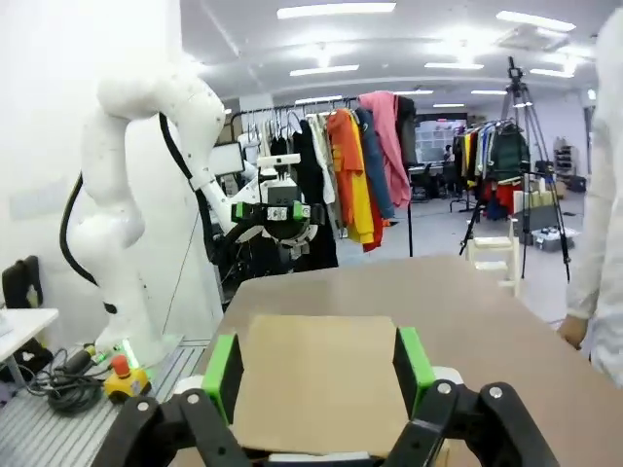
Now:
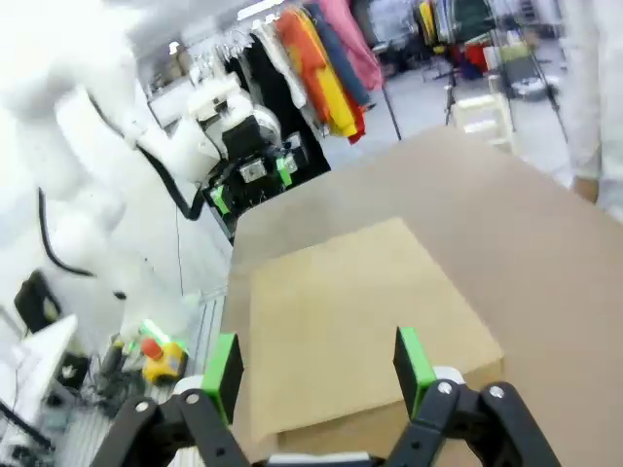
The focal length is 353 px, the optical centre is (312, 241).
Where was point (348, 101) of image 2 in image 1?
[373, 211]
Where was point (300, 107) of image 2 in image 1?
[328, 203]
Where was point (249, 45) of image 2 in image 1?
[300, 130]
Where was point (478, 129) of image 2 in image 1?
[487, 268]
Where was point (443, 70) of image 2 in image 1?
[470, 205]
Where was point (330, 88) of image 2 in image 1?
[360, 193]
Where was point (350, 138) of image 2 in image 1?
[365, 246]
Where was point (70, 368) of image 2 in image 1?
[31, 355]
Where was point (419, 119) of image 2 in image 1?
[434, 246]
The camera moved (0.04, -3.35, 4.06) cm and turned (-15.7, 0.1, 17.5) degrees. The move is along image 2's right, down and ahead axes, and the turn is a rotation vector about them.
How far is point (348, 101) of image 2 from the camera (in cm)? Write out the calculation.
Match in image 1: (373, 211)
Lens distortion: too large to triangulate
Depth ≈ 170.6 cm
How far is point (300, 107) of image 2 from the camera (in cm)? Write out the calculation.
Match in image 1: (328, 203)
Lens distortion: too large to triangulate
Depth ≈ 171.2 cm
